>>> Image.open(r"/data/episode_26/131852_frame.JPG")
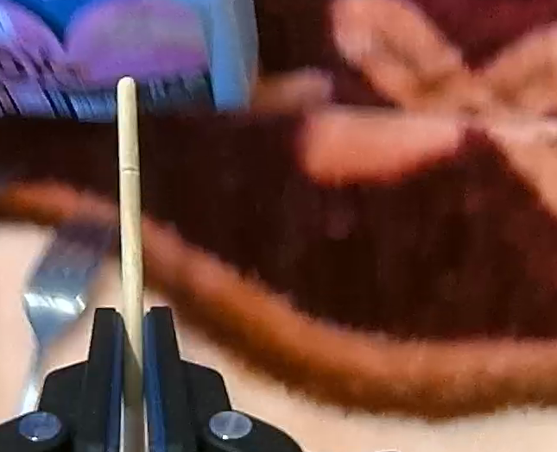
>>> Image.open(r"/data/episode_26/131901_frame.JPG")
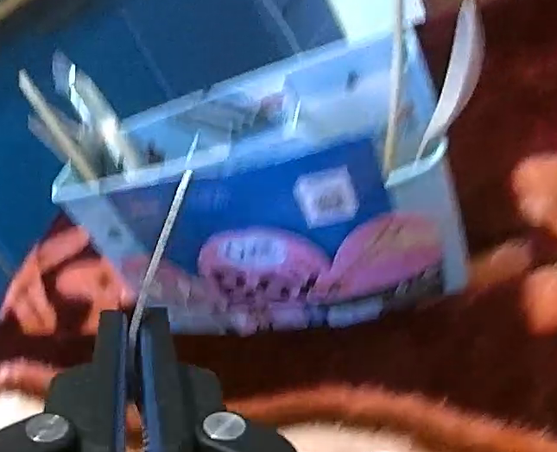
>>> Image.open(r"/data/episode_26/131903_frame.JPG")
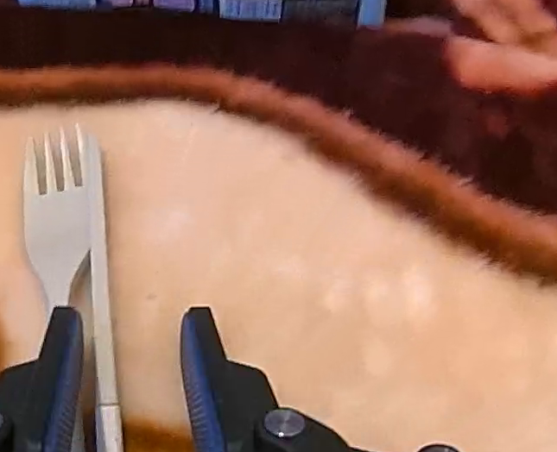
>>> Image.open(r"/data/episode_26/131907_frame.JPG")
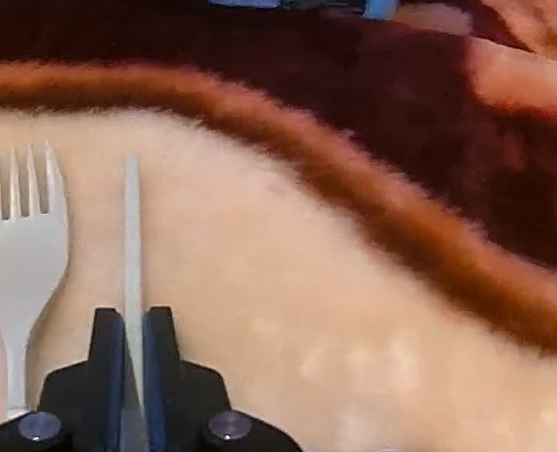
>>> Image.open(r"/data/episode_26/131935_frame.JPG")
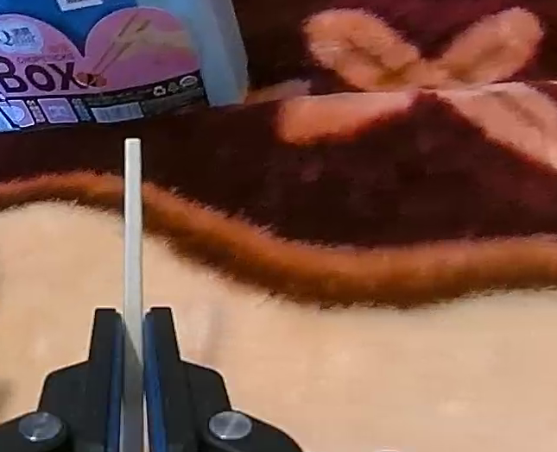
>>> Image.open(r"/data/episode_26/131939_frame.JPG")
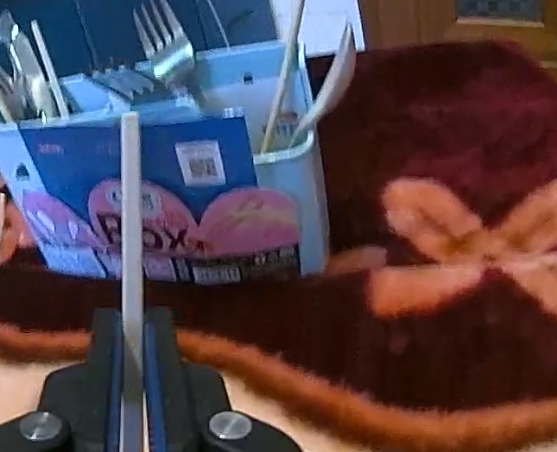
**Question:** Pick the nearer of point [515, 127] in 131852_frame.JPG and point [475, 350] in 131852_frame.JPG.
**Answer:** point [475, 350] in 131852_frame.JPG

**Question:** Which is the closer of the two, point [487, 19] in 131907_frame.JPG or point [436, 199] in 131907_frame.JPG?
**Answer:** point [436, 199] in 131907_frame.JPG

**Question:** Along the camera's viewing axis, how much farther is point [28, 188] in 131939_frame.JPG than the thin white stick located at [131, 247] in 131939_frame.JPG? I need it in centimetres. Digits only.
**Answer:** 15.2

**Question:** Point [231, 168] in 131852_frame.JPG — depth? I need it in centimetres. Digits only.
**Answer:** 19.3

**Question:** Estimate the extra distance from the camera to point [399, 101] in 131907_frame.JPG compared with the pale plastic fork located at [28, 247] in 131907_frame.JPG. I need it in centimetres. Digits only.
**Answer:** 3.3

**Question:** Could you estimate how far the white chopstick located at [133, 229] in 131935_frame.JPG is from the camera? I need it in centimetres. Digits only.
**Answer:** 13.6

